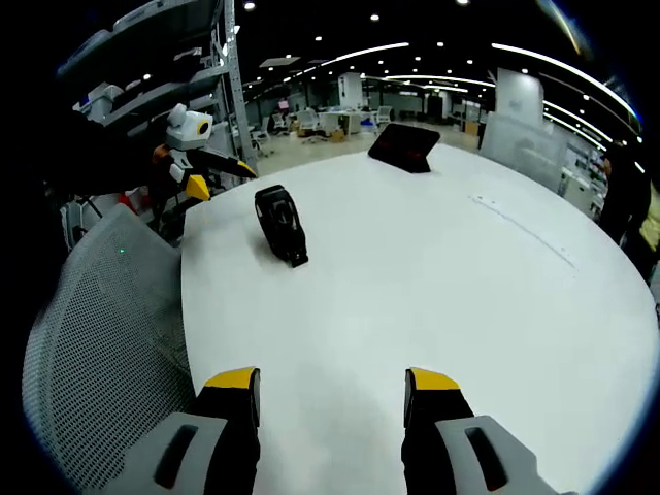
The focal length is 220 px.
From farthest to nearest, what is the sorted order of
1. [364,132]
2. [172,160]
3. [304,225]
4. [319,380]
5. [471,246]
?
[364,132] > [304,225] > [471,246] > [172,160] > [319,380]

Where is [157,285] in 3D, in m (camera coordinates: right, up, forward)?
(-0.258, -0.035, 0.247)

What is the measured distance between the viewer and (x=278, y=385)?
0.163 meters

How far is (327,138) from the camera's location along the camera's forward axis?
12.294 ft

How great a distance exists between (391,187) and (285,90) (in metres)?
5.861

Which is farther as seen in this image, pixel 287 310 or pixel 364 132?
pixel 364 132

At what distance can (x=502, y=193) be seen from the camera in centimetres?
44.6

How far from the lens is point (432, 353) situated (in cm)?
17.5

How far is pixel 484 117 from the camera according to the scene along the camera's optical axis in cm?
348.8

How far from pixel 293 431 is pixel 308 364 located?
63 millimetres

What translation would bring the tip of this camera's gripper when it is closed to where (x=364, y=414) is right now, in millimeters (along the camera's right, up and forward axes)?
(22, -58, 15)

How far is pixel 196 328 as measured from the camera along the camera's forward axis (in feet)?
0.683

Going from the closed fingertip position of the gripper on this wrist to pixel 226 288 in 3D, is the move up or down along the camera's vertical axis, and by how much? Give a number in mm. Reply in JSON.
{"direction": "up", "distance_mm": 28}

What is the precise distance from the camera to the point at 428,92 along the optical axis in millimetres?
4008

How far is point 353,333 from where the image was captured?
20.0cm

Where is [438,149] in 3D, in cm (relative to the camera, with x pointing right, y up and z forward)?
(48.3, 51.0, 80.7)

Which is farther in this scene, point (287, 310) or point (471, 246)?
point (471, 246)

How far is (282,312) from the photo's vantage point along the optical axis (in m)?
0.223

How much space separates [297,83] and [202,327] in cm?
621.0

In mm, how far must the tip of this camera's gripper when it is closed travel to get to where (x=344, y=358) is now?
61

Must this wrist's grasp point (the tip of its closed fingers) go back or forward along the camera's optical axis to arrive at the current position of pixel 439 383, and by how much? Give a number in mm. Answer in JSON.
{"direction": "back", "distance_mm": 45}

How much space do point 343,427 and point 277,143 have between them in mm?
4582

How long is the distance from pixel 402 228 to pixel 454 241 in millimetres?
85

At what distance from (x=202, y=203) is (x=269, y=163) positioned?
2.824 m

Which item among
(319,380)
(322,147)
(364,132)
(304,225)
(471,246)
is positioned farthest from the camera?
(364,132)

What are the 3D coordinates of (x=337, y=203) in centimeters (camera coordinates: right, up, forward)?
(1.1, 10.9, 40.0)
